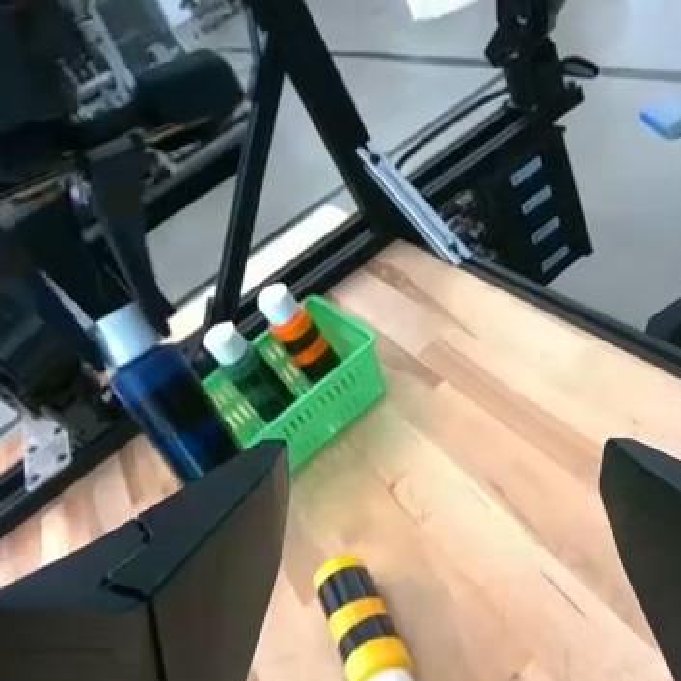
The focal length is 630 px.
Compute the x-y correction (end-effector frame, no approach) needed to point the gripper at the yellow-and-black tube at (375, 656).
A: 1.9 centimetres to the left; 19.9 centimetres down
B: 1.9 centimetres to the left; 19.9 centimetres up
A
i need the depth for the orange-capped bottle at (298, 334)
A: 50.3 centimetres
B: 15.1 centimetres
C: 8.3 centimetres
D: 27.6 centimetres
A
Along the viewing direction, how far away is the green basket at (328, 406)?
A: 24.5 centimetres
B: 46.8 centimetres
B
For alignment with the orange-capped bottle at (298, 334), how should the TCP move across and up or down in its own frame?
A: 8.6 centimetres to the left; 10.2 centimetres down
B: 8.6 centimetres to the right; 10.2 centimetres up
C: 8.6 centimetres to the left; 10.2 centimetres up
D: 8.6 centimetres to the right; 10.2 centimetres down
A
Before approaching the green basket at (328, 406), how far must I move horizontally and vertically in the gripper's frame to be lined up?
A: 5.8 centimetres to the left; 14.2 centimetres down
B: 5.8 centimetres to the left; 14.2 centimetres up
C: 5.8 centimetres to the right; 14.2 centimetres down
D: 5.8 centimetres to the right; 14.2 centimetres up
A
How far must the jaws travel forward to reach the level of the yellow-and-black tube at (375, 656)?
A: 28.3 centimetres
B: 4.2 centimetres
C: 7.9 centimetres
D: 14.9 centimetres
D
